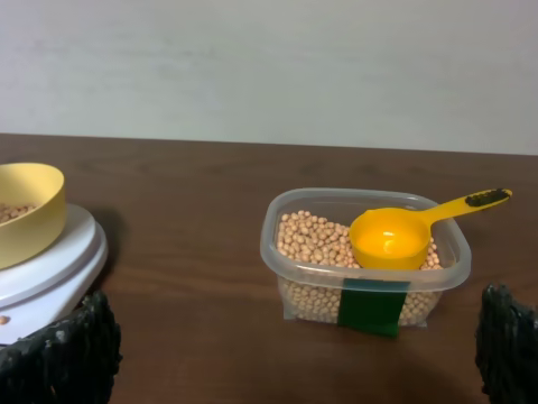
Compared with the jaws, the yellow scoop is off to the right.
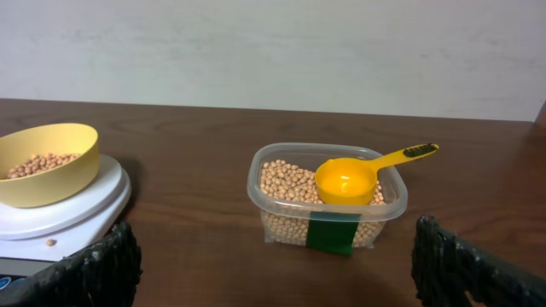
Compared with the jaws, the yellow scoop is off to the right.
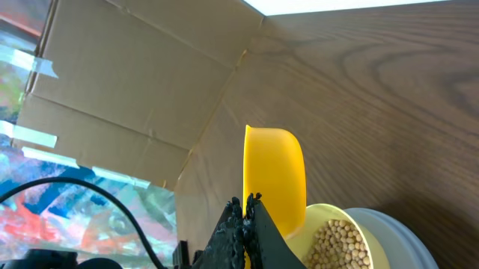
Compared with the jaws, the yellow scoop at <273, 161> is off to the right.
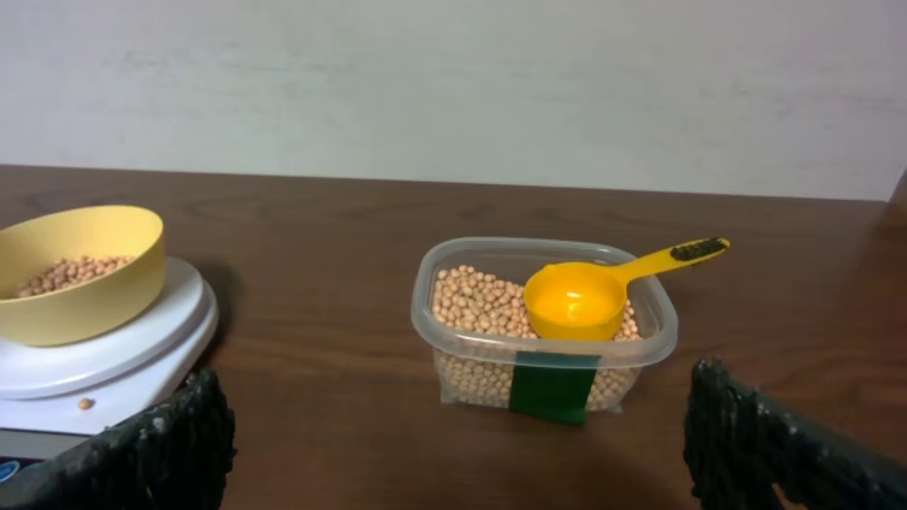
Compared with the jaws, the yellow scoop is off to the right.
